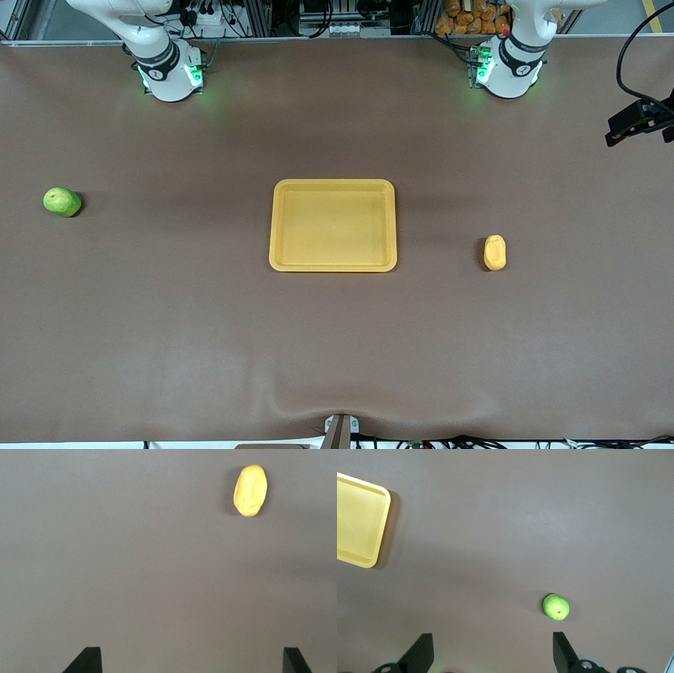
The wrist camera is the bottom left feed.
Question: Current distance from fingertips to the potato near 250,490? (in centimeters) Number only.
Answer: 42

